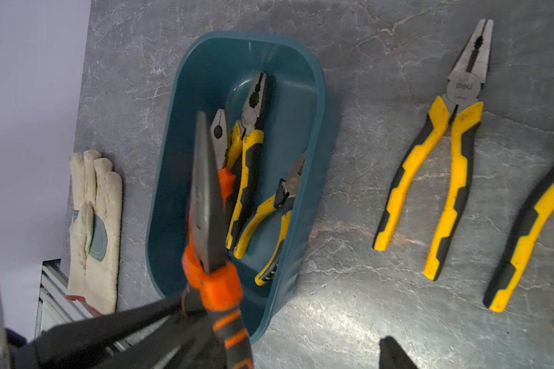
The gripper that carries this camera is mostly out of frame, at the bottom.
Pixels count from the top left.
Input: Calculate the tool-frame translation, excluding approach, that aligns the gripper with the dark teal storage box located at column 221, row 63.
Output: You'd move 7.7 centimetres left and 8.1 centimetres up.
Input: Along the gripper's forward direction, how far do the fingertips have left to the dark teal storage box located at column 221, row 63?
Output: 23.2 centimetres.
